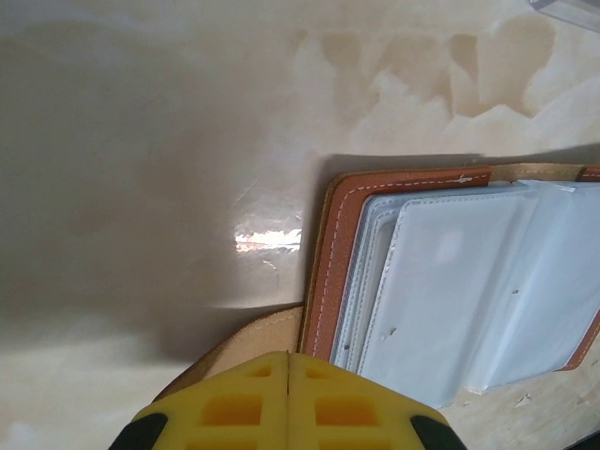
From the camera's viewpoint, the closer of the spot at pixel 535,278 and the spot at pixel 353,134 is the spot at pixel 353,134.
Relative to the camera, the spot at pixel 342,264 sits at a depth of 109 mm.
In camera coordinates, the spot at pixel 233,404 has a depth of 72 mm.
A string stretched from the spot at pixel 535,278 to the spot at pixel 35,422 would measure 165 mm.
